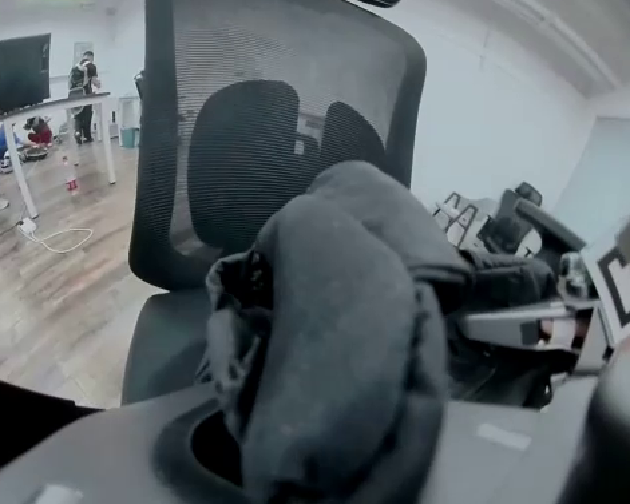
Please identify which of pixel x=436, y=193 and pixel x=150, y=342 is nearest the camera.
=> pixel x=150, y=342
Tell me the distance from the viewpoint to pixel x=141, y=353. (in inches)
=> 6.4 in
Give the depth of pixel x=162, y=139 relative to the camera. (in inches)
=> 7.1 in
